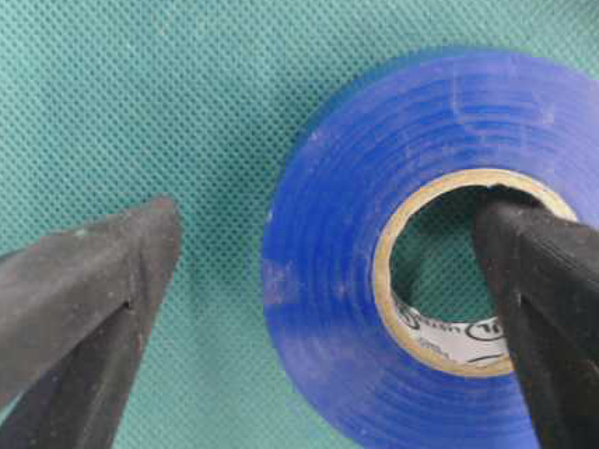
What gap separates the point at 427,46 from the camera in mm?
155

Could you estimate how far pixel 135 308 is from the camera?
14.4 centimetres

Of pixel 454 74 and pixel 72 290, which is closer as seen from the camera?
pixel 72 290

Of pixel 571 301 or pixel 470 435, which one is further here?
pixel 470 435

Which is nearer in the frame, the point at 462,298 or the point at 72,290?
the point at 72,290

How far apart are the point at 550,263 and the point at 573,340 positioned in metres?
0.012

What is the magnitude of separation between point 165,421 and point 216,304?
2.6cm

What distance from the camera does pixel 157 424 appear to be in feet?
0.570

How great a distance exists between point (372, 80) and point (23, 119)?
0.207ft

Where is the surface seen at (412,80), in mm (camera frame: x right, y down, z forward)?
(18, -22, 138)

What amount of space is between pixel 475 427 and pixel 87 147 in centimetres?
8.4

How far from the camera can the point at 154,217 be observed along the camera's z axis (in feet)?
0.494

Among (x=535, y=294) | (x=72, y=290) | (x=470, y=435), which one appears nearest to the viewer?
(x=72, y=290)

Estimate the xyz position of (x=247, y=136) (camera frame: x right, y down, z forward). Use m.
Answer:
(-0.009, -0.016, 0.159)

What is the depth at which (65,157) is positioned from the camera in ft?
0.523

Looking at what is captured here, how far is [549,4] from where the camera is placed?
0.502 ft

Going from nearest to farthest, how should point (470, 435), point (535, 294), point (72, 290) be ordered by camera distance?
1. point (72, 290)
2. point (535, 294)
3. point (470, 435)

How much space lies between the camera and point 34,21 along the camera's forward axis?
15.3 cm

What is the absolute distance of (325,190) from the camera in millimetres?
143

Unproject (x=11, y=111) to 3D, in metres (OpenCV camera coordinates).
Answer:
(-0.051, -0.020, 0.157)

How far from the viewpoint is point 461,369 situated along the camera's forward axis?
151 mm

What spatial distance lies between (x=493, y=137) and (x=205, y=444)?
82mm

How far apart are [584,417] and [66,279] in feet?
0.249
